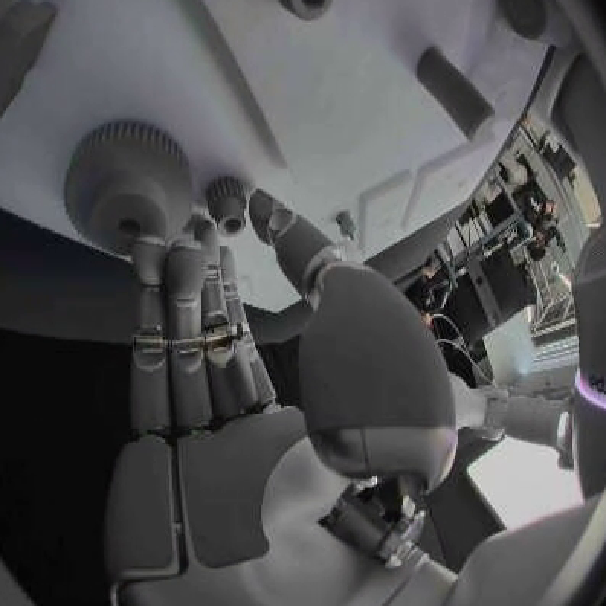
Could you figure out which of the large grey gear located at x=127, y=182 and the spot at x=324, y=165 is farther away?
The spot at x=324, y=165
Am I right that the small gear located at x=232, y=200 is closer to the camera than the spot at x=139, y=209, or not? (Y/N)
N
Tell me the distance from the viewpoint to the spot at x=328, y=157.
10.3 centimetres
